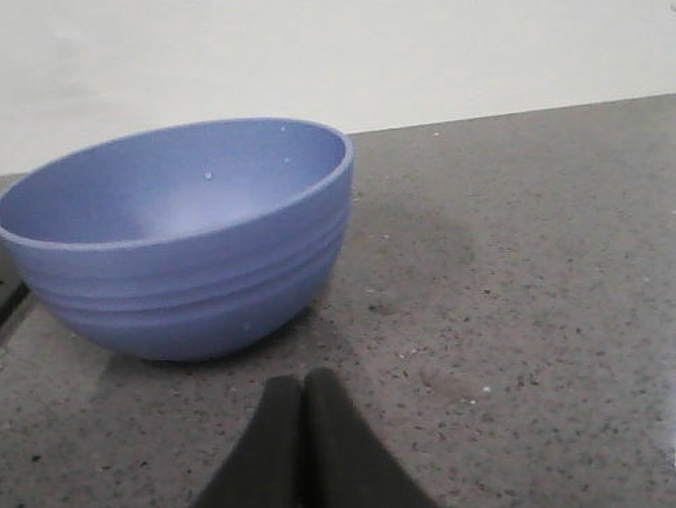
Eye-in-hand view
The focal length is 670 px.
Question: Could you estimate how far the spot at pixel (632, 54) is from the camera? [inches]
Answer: around 22.2 in

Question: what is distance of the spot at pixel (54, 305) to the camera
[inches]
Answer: around 9.5 in

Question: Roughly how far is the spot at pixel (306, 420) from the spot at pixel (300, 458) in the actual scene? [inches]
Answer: around 0.3 in

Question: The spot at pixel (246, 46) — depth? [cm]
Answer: around 54.2 cm

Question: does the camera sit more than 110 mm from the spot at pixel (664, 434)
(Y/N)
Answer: Y

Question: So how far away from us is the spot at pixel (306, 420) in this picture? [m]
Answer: around 0.095 m

